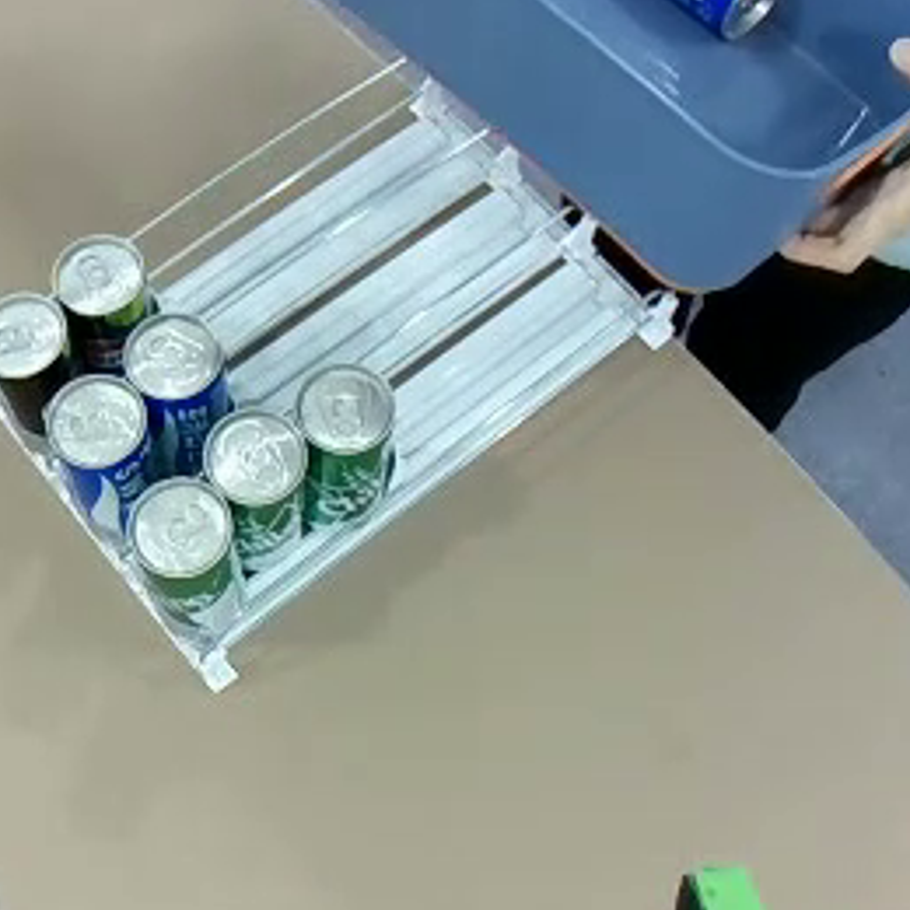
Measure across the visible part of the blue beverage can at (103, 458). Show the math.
True size ≈ 4.6 cm
Edges: (57, 458), (148, 458)
Size in the image = 148 - 57 = 91 px
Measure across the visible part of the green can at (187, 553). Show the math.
True size ≈ 4.8 cm
Edges: (134, 553), (232, 553)
Size in the image = 232 - 134 = 98 px
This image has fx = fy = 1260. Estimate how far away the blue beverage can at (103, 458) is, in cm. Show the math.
Depth = focal length × true size / size in the image = 1260 × 4.6 / 91 = 63.7 cm
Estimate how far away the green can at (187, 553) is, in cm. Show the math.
Depth = focal length × true size / size in the image = 1260 × 4.8 / 98 = 61.7 cm
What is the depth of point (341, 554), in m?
0.76
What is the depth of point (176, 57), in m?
0.88
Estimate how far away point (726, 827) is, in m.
0.70
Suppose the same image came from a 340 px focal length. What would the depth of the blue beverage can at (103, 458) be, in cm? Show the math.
Depth = focal length × true size / size in the image = 340 × 4.6 / 91 = 17.2 cm
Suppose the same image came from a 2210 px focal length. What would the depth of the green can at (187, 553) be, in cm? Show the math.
Depth = focal length × true size / size in the image = 2210 × 4.8 / 98 = 108.2 cm
